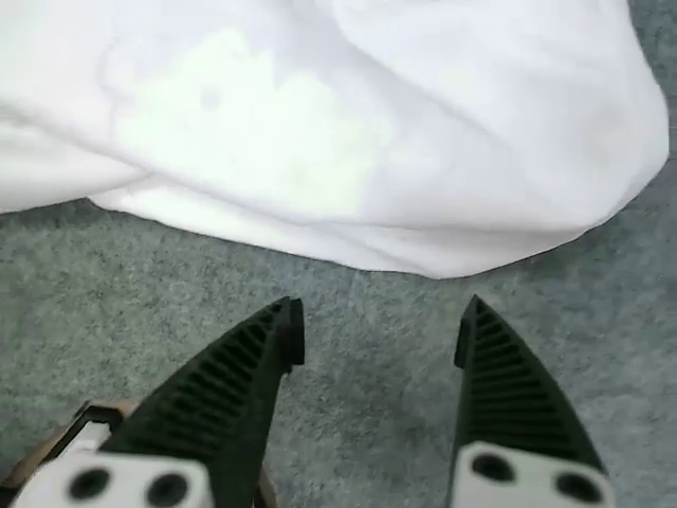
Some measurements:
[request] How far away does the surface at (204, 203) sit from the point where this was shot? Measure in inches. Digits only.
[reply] 7.9
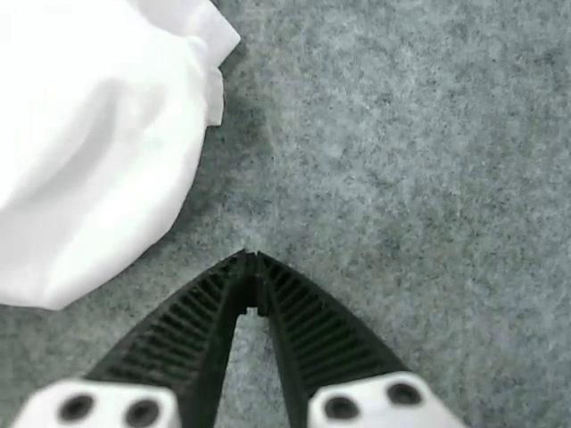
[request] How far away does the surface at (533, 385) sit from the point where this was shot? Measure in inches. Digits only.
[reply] 5.3
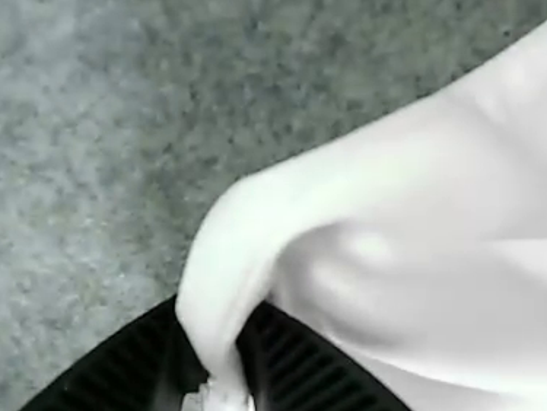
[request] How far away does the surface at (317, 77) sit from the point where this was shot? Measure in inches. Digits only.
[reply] 4.2
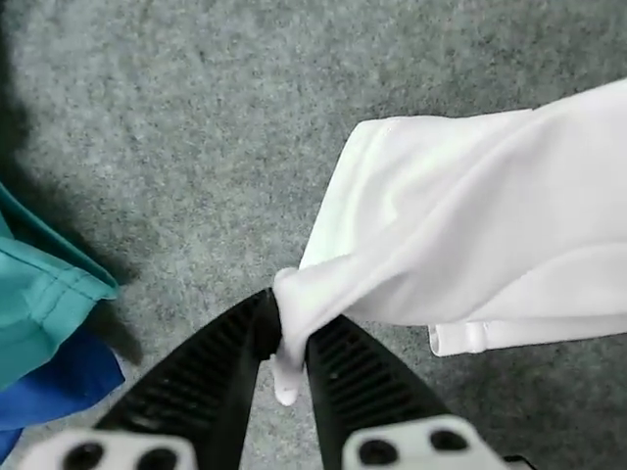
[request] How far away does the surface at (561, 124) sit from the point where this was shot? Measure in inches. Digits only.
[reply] 5.5
